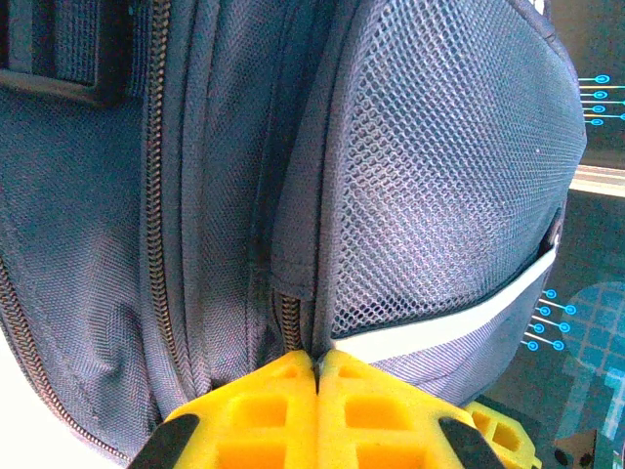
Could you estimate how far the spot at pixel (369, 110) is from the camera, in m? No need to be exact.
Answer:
0.08 meters.
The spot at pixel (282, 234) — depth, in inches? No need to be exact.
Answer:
3 inches.
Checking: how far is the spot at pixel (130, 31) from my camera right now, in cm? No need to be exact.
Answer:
8 centimeters.
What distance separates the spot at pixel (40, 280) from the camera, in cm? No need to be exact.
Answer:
10 centimeters.
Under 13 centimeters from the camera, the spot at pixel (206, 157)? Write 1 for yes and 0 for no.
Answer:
1
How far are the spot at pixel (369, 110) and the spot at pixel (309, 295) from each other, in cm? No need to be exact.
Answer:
4 centimeters.
